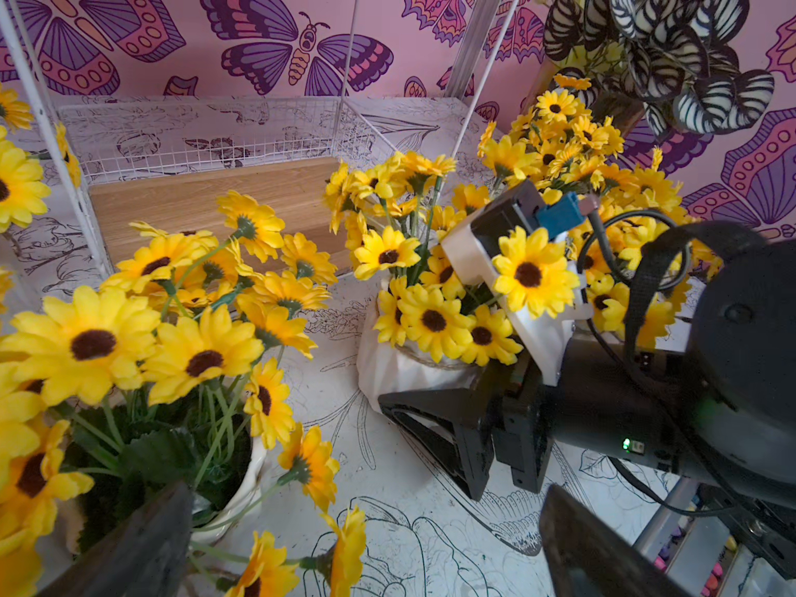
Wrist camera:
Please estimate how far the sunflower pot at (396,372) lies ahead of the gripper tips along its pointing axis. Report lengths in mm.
112
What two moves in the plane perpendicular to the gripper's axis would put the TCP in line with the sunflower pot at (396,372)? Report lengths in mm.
right 18, then down 43
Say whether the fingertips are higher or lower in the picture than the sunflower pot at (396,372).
lower
